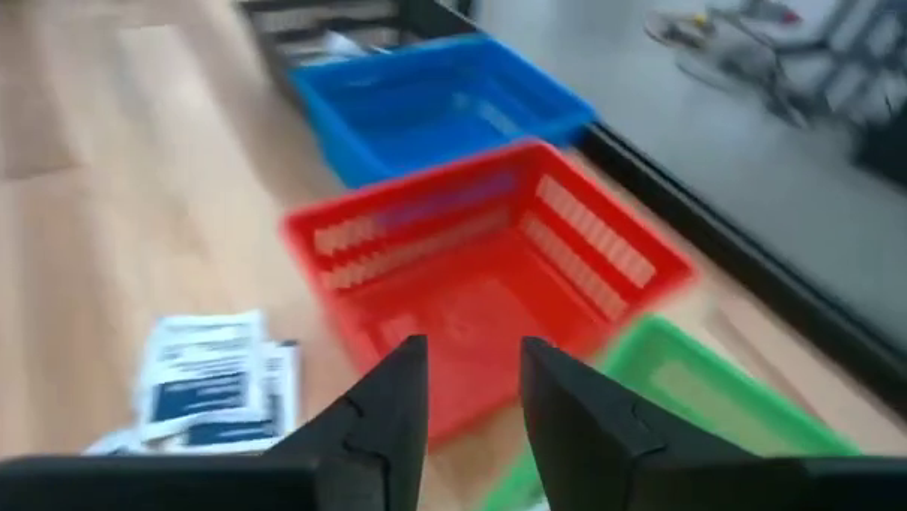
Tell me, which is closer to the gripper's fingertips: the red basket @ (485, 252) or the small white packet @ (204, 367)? the small white packet
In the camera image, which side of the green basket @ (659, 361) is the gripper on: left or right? left
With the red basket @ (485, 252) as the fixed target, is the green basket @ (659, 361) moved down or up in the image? up
